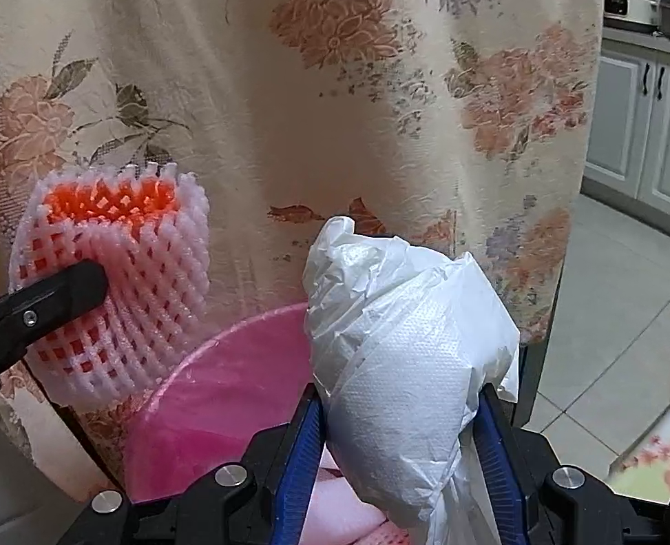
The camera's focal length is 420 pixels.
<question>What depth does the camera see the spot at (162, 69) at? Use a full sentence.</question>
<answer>In camera coordinates, the spot at (162, 69) has a depth of 9.3 inches.</answer>
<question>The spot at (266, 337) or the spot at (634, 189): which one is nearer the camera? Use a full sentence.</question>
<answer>Comparing how far the spot at (266, 337) and the spot at (634, 189) are from the camera, the nearer is the spot at (266, 337).</answer>
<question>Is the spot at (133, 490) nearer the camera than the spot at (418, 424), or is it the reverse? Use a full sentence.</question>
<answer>Measured from the camera, the closer of the spot at (133, 490) and the spot at (418, 424) is the spot at (418, 424).</answer>
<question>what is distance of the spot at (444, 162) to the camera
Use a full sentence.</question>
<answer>The spot at (444, 162) appears at a camera distance of 12.9 inches.</answer>
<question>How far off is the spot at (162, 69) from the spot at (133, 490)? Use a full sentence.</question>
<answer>The 3D distance between the spot at (133, 490) and the spot at (162, 69) comes to 10.3 inches.</answer>
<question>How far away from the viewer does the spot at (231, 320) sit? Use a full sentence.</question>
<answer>In this image, the depth of the spot at (231, 320) is roughly 13.7 inches.</answer>
